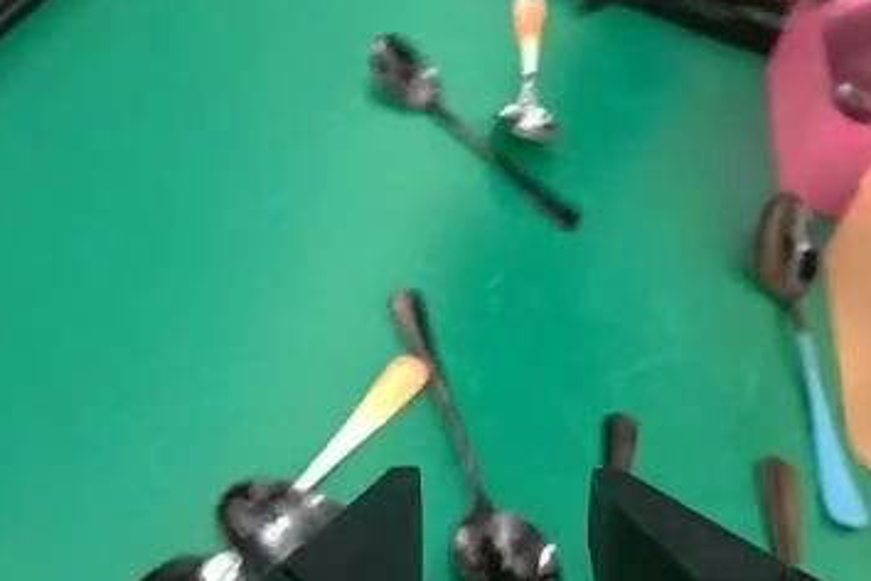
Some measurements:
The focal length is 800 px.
**Question:** If a scanner read the photo column by column starting from the left, which would it reach first: the orange-handled spoon @ <355, 436> or the dark spoon @ <508, 562>?
[A] the dark spoon
[B] the orange-handled spoon
**Answer:** [B] the orange-handled spoon

**Question:** Which would a vertical shutter slit moving right-to-left across the frame expose first, the orange-handled spoon @ <355, 436> or the dark spoon @ <508, 562>?
[A] the dark spoon
[B] the orange-handled spoon
**Answer:** [A] the dark spoon

